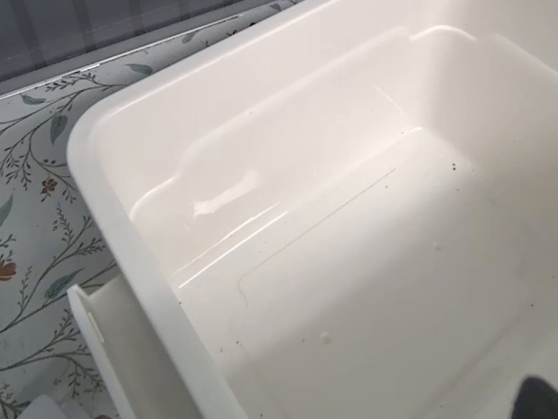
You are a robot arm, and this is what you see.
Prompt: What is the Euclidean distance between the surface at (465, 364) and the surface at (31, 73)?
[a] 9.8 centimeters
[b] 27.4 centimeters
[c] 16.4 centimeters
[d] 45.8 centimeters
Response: [d] 45.8 centimeters

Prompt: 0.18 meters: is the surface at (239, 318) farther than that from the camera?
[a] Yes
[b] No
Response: [a] Yes

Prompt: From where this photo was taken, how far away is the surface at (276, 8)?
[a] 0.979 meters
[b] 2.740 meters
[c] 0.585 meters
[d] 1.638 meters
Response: [c] 0.585 meters

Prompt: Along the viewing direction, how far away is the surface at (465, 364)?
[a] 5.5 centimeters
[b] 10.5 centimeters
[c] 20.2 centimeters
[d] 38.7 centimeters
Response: [d] 38.7 centimeters

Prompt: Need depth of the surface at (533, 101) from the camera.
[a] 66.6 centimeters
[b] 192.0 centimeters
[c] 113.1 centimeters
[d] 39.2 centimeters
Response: [d] 39.2 centimeters

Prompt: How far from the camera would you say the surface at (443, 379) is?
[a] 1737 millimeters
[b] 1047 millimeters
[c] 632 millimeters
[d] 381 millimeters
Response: [d] 381 millimeters

